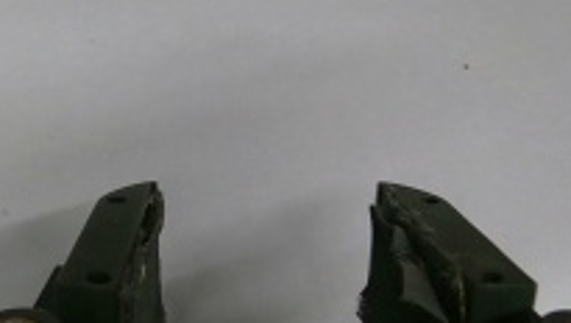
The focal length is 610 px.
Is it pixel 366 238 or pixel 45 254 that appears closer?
pixel 45 254

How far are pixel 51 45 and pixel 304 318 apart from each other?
0.085m

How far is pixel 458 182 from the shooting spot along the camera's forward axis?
15.7 cm

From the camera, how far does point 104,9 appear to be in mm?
147

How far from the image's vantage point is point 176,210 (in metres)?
0.131

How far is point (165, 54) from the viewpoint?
14.7cm

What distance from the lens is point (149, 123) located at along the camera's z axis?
0.137m

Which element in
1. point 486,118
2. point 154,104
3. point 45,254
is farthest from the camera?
point 486,118

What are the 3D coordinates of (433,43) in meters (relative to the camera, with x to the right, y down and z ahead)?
(0.040, -0.032, 0.174)

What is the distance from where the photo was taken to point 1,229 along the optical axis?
11.7 cm

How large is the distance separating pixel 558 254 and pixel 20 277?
0.417 ft

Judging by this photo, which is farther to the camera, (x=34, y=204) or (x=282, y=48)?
(x=282, y=48)

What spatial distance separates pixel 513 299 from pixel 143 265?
4.9 centimetres

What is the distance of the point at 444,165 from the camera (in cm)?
15.8

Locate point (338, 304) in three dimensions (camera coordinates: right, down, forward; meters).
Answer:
(0.011, 0.032, 0.133)

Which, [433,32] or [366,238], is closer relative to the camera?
[366,238]

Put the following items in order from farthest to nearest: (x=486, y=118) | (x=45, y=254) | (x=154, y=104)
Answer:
(x=486, y=118)
(x=154, y=104)
(x=45, y=254)

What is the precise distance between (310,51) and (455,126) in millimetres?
43

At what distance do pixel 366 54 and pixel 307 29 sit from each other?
1.7 centimetres

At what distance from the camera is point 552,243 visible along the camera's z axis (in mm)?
158

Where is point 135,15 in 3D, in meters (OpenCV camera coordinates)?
(-0.038, -0.036, 0.149)

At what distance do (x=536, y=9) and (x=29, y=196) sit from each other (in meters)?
0.155

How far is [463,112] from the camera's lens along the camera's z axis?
167 mm
